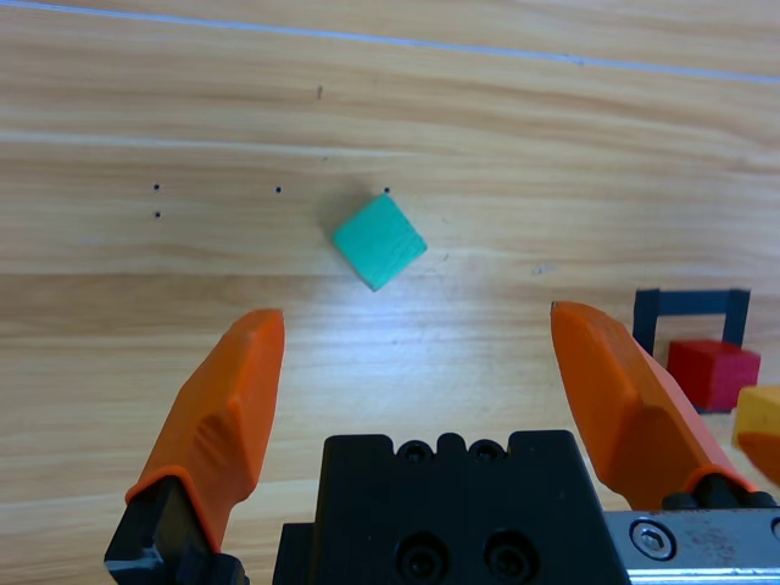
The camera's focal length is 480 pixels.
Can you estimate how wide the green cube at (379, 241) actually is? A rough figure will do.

~4 centimeters

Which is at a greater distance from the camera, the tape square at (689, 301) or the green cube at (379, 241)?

the tape square

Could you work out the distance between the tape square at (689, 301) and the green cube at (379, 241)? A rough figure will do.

~25 centimeters

